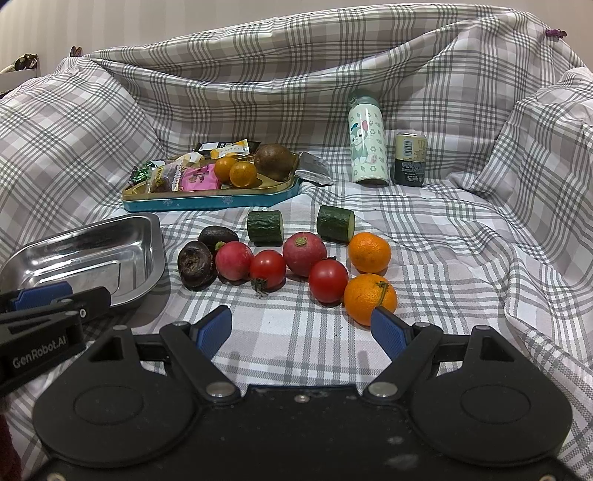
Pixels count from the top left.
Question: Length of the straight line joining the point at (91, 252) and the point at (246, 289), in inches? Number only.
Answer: 9.2

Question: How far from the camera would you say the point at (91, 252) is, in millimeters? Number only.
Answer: 287

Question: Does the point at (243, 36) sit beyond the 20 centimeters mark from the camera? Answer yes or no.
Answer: yes

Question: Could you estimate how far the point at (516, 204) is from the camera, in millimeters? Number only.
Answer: 342

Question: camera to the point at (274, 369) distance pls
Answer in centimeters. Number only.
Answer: 17.4

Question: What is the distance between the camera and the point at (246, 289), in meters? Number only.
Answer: 0.244

